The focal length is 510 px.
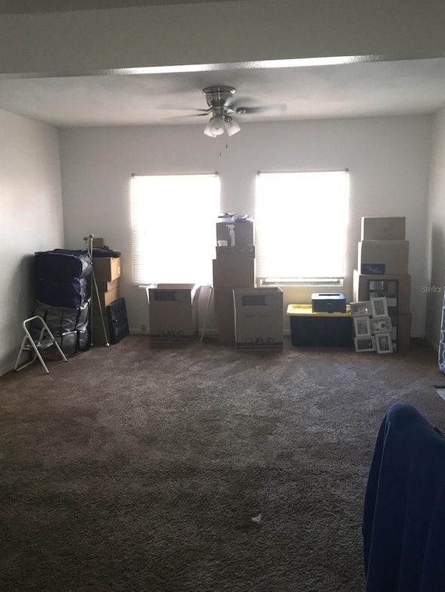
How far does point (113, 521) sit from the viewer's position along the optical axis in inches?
98.4

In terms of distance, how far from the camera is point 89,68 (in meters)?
2.64

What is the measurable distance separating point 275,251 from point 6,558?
430 cm

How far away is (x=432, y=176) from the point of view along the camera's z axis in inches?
215

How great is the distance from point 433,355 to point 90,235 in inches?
154

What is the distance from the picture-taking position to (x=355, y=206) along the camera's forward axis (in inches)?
225

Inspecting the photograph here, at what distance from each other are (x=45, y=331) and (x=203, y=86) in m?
2.79

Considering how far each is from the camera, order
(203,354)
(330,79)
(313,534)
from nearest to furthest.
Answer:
(313,534)
(330,79)
(203,354)

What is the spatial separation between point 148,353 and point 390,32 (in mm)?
3789

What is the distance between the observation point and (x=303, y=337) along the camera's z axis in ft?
18.0

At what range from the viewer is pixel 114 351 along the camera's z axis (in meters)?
5.43

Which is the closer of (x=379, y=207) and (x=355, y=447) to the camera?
(x=355, y=447)

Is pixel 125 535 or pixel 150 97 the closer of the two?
pixel 125 535

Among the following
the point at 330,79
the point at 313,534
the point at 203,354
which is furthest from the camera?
the point at 203,354

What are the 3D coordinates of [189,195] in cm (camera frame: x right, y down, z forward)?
(-38, -116, 590)

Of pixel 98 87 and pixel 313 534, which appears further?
pixel 98 87

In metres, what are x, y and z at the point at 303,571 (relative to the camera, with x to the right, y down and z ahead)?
(0.34, 1.14, 2.15)

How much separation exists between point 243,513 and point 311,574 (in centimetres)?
49

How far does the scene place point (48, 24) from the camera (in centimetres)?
262

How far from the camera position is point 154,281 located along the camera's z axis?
6.09 metres

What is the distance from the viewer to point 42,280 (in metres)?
5.14

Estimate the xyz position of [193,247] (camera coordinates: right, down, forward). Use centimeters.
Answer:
(-34, -57, 599)

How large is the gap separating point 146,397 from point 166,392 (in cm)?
18
